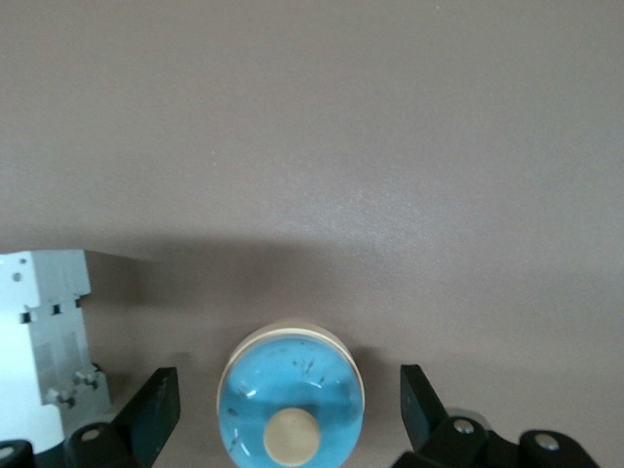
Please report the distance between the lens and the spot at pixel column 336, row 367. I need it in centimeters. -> 14.5 centimeters
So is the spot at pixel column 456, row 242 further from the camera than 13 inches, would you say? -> no
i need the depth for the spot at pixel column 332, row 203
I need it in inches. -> 6.9 inches
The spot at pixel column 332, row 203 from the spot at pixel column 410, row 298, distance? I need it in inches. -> 2.3 inches
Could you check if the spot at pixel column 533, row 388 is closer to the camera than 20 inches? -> yes
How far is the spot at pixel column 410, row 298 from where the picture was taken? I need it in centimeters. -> 17.6 centimeters
